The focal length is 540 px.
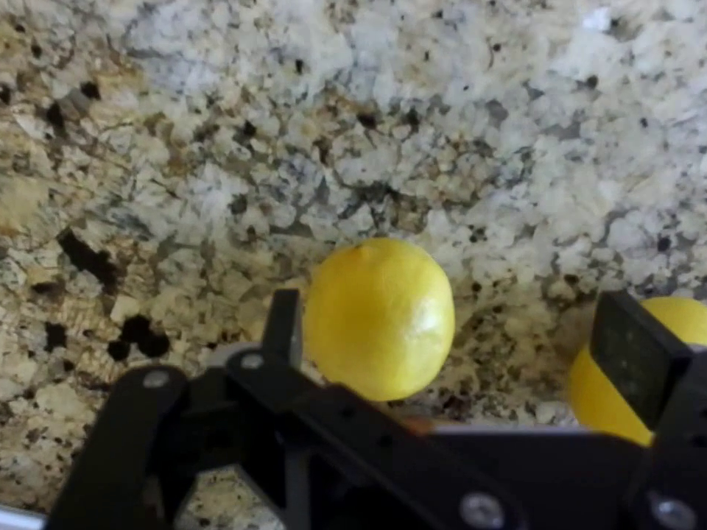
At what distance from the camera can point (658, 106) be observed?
0.21m

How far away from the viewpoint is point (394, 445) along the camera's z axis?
0.08 meters

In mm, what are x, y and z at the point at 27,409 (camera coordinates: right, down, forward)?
(-153, 68, 252)

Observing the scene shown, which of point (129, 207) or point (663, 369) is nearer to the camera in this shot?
point (663, 369)

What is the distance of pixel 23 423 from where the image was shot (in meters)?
0.26

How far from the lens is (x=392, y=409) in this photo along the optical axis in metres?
0.25

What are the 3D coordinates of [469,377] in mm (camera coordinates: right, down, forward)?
(53, 52, 249)

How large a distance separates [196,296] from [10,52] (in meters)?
0.12

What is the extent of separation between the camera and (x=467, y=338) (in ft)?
0.80

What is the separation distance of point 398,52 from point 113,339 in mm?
172

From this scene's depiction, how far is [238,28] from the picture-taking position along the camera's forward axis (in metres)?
0.20

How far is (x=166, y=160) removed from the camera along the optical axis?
215 millimetres

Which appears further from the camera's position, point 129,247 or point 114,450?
point 129,247

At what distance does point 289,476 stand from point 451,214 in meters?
0.15

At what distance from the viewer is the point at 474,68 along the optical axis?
8.08 inches

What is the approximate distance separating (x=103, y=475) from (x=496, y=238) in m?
0.18

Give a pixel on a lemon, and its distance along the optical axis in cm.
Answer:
(379,320), 18.1 cm

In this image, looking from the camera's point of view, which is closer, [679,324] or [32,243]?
[679,324]
